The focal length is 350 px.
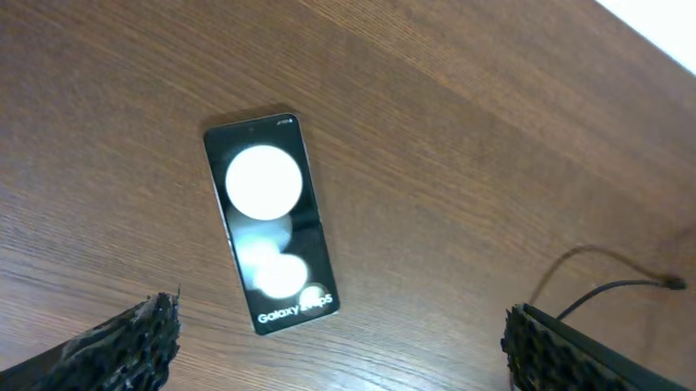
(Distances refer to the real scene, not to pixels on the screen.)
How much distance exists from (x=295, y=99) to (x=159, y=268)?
0.539 ft

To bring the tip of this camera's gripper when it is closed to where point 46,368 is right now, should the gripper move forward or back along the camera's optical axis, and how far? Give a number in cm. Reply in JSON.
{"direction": "back", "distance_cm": 3.6}

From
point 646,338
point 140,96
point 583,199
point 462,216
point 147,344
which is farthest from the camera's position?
point 646,338

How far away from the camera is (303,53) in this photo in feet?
0.91

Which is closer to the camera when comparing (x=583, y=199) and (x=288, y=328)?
(x=288, y=328)

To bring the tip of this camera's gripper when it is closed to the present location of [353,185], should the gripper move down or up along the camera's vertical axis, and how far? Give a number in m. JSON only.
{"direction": "up", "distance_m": 0.043}

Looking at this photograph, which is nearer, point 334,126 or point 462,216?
point 334,126

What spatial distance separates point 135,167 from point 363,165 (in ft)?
0.56

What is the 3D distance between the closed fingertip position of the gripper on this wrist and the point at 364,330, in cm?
22.5

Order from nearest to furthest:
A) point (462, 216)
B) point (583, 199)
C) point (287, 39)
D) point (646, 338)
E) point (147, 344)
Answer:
point (147, 344) < point (287, 39) < point (462, 216) < point (583, 199) < point (646, 338)

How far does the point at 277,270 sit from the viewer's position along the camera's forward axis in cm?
27.5

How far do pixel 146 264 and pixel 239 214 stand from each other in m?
0.08

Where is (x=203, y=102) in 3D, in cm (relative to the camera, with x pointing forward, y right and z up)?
(26.1, -10.8, 7.0)

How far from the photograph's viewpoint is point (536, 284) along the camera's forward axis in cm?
34.5

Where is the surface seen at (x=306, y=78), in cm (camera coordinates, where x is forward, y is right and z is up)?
(27.8, -3.4, 9.3)

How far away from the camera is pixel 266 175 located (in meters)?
0.27

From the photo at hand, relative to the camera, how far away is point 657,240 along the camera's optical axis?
14.97 inches

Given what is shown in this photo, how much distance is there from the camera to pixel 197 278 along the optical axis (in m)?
0.27

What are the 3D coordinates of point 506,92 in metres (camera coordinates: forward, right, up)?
(0.323, 0.145, 0.095)

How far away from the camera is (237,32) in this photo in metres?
0.26

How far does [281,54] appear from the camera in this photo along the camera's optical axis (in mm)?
273

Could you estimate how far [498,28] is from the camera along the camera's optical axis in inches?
12.45

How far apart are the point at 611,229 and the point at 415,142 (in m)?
0.24

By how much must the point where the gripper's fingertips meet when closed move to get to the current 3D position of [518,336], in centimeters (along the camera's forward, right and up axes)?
(0.0, 4.7, -0.4)

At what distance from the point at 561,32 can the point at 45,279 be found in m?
0.47

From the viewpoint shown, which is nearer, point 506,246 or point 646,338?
point 506,246

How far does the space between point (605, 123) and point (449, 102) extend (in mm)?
176
